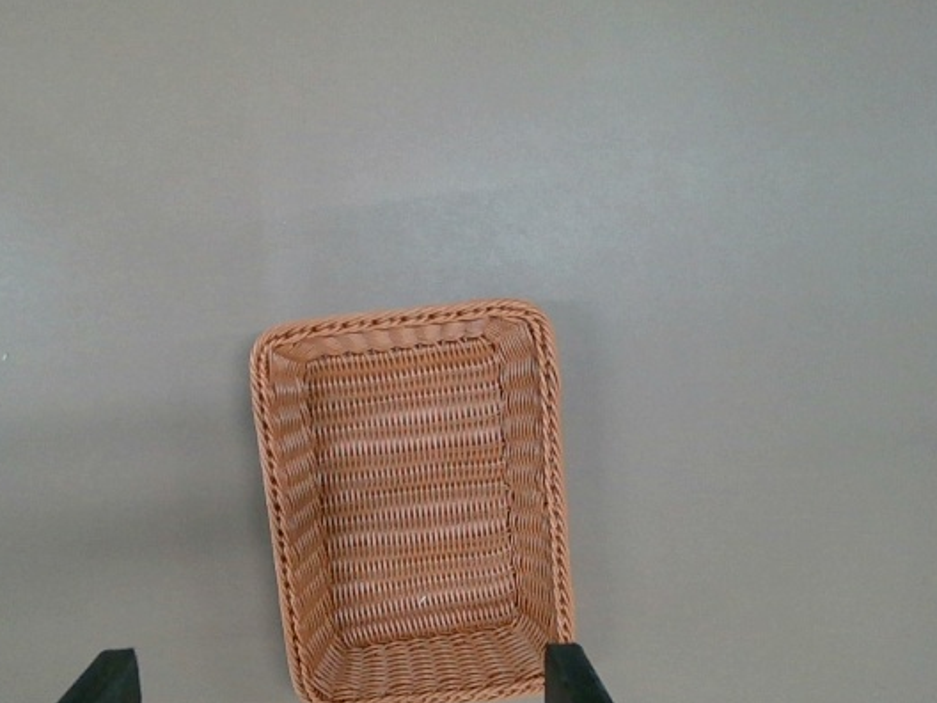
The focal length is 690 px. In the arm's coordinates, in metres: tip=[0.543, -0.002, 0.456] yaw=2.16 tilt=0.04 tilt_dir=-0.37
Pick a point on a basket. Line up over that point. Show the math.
Basket: at (407, 423)
Where the gripper would land: (389, 404)
Error right in the picture ≈ 0.016 m
Error up in the picture ≈ -0.017 m
Picture right, in the arm's axes = (cos(yaw), sin(yaw)) = (cos(2.16), sin(2.16)) = (-0.556, 0.831)
Picture up, in the arm's axes = (-sin(yaw), cos(yaw)) = (-0.831, -0.556)
Move = error right × picture right + error up × picture up = 0.016 × (-0.556, 0.831) + (-0.017) × (-0.831, -0.556) = (0.005, 0.023) m
New position = tip + move = (0.543, -0.002) + (0.005, 0.023) = (0.548, 0.021) m
Length of the move = √(0.005² + 0.023²) = 0.024 m
Lined up before moving (within 0.02 m)? 0.024 ≥ 0.02, so no
